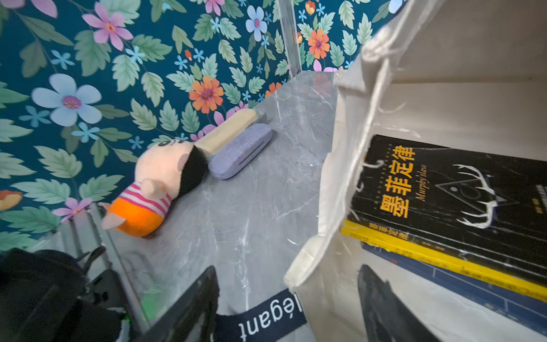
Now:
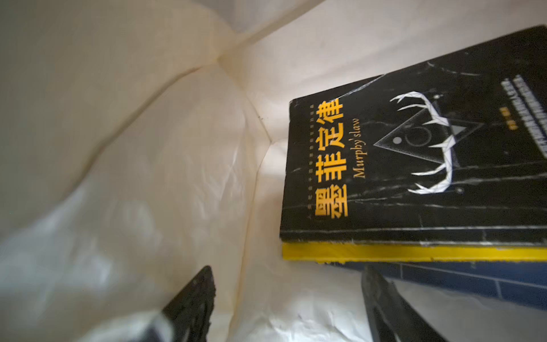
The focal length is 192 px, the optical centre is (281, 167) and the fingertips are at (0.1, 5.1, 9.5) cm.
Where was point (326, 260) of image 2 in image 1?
[376, 243]
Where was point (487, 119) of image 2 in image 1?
[522, 201]
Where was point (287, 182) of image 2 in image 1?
[360, 182]
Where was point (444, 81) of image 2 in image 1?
[496, 169]
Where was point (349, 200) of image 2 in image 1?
[410, 209]
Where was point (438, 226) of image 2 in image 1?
[476, 245]
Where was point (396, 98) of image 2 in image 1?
[458, 165]
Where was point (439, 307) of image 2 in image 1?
[454, 309]
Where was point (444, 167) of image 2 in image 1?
[485, 216]
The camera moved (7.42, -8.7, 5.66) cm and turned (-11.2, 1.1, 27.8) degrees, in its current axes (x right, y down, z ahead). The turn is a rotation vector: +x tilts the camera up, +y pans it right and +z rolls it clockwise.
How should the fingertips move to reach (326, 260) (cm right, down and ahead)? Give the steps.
Match in image 1: (376, 243)
Lens distortion: small
With the camera's turn undone = (376, 243) rotated by (11.2, -1.1, -27.8) degrees = (383, 154)
Disparity in y = 154 - 260 = -106 px
Pixels from centre = 154 - 167 = -13 px
Depth = (focal length · move down - pixels from centre · move ahead) / disparity = (192 · (-8.7) - (-13) · 5.66) / (-106) = (-1670.4 - (-73.58)) / (-106) = -1596.82 / (-106) = 15.1 cm
Right of the camera ≈ 3.5 cm
Down from the camera ≈ 6.9 cm
Offset = (right, down, depth) - fingertips = (3.5, 6.9, 15.1) - (0.1, 5.1, 9.5) = (3.4, 1.8, 5.6) cm
Between the fingers? no
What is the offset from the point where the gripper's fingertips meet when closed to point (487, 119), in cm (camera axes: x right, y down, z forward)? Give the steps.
Match in image 1: (522, 201)
Lens distortion: small, but non-square pixels can throw off triangulation
Depth by eye ≈ 12.5 cm
Right of the camera ≈ 13.5 cm
Down from the camera ≈ -2.9 cm
Offset = (right, down, depth) - fingertips = (13.5, -2.9, 12.5) - (0.1, 5.1, 9.5) = (13.4, -8.0, 3.0) cm
Between the fingers? no
